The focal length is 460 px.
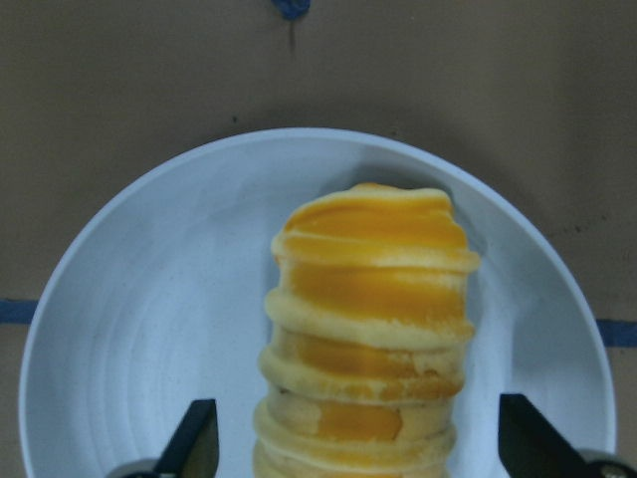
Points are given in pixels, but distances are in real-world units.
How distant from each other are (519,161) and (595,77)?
1.52 inches

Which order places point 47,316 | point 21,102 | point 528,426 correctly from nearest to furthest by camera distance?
point 528,426, point 47,316, point 21,102

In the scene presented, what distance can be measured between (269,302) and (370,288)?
0.112 ft

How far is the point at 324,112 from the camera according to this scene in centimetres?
17.0

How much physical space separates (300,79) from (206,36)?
0.126 ft

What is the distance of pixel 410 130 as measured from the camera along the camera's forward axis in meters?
0.168

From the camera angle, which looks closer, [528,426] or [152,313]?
[528,426]

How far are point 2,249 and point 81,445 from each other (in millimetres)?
85

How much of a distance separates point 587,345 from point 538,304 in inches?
0.75

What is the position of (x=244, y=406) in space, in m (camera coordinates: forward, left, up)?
(0.182, 0.030, -0.066)

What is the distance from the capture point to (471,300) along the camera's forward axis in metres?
0.168

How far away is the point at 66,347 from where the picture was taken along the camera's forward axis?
0.166 metres

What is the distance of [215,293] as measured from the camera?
0.581ft

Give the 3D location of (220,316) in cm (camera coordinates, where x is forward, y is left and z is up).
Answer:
(17.9, 3.8, -2.9)

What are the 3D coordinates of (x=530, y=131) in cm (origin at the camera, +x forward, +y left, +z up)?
(16.5, -7.5, 3.9)

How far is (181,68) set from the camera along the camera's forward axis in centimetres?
17.3

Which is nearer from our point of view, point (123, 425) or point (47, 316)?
point (47, 316)

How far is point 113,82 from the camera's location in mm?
176

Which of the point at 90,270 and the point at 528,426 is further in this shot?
the point at 90,270

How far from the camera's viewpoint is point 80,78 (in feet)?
0.582

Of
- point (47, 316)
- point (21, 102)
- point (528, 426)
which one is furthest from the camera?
point (21, 102)

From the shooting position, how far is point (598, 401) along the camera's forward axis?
14.9 centimetres
